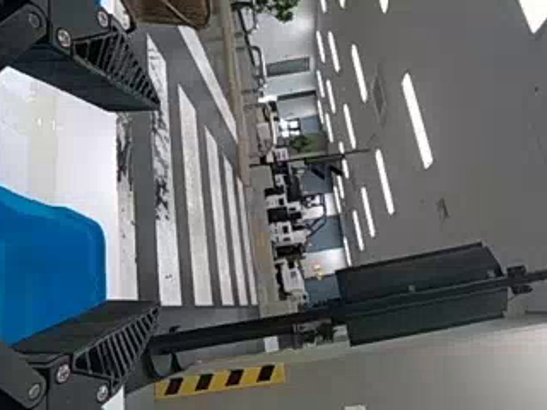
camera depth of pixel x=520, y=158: 2.615 m.
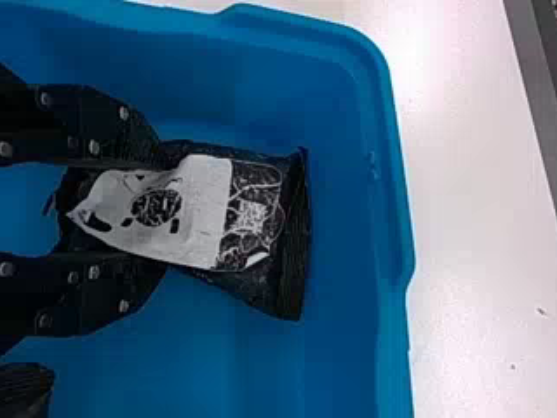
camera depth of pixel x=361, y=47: 0.179 m.
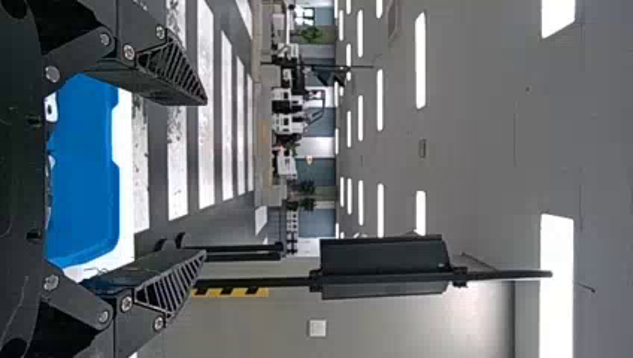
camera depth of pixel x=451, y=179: 3.575 m.
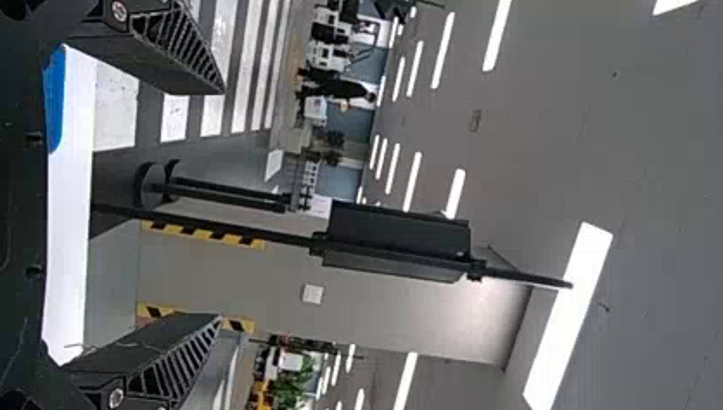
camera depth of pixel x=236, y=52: 3.652 m.
